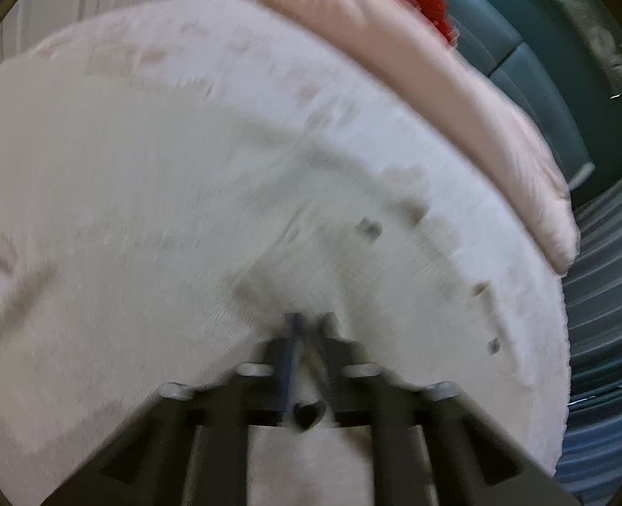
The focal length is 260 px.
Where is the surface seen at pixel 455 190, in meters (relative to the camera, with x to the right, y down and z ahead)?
(0.227, -0.099, 0.352)

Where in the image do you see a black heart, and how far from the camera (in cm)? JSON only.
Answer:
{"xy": [306, 412], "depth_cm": 11.2}

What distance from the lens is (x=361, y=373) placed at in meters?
0.080

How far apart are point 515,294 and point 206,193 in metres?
0.500

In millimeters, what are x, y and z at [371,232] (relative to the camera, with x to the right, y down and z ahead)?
(47, -16, 197)

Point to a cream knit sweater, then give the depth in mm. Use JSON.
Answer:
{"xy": [141, 215], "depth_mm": 111}

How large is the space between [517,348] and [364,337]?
0.341m

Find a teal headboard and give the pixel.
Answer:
(531, 91)

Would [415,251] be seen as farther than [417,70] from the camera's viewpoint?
No

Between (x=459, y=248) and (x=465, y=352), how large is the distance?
12.8 centimetres

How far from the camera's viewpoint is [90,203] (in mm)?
96

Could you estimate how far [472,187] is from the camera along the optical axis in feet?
1.369

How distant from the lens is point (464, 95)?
0.431m

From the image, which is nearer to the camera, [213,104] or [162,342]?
[162,342]

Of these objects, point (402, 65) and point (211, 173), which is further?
point (402, 65)

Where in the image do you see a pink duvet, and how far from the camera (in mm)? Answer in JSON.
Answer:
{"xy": [455, 86], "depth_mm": 421}

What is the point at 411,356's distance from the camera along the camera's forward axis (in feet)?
0.550

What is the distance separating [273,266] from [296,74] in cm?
24.5

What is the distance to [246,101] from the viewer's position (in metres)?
0.188

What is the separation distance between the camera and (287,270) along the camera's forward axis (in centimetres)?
14.5

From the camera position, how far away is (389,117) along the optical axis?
331 millimetres
